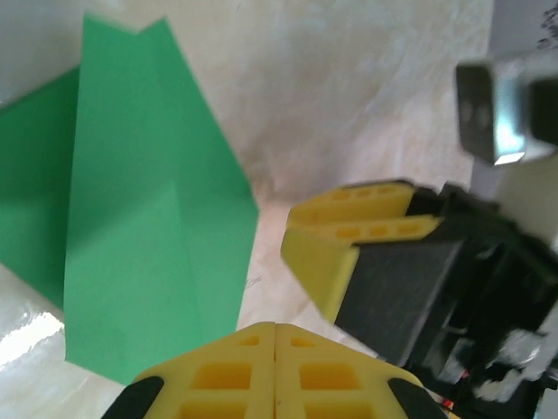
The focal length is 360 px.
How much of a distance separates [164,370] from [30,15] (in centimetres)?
10.6

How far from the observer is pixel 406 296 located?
0.399ft

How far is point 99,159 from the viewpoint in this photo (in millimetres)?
125

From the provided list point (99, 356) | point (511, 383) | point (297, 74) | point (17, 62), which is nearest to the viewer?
point (17, 62)

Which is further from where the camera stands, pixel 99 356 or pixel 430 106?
pixel 430 106

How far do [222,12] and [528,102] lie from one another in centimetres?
12.1

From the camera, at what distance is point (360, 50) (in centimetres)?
23.3

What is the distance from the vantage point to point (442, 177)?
0.428 meters

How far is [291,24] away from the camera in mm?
181

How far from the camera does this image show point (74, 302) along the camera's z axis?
0.129 metres

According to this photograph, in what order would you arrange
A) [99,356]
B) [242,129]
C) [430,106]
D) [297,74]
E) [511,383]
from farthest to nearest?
1. [430,106]
2. [297,74]
3. [242,129]
4. [99,356]
5. [511,383]

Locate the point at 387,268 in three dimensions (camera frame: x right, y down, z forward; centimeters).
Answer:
(3.6, 2.0, 11.9)

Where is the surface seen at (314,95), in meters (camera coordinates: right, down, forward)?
(0.021, -0.067, 0.208)

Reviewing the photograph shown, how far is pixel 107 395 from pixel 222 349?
0.109 metres

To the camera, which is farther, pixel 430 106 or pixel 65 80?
pixel 430 106

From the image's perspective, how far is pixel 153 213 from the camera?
14.6 cm

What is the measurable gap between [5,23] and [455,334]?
17.4 centimetres

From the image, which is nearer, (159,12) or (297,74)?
(159,12)

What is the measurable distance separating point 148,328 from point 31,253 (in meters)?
0.062

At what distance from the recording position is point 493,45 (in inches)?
19.88

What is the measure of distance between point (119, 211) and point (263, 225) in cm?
8.4

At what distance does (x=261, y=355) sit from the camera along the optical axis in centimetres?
7.2

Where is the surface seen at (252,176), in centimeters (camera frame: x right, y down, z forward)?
(-1.4, -1.7, 18.4)
